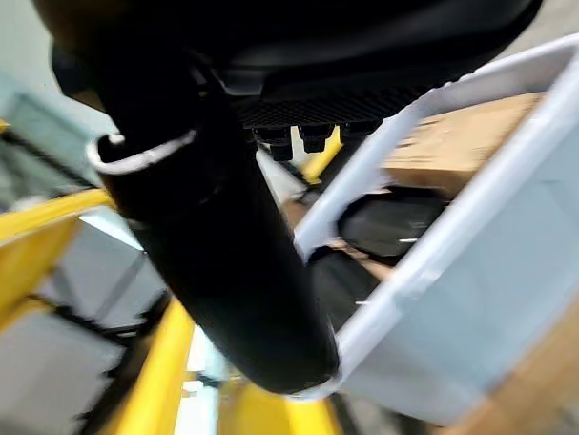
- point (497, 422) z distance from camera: 436 millimeters
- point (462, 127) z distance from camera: 467 millimeters
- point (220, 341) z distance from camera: 70 millimeters
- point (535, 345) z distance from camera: 428 millimeters
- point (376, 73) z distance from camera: 56 millimeters
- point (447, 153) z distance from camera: 454 millimeters
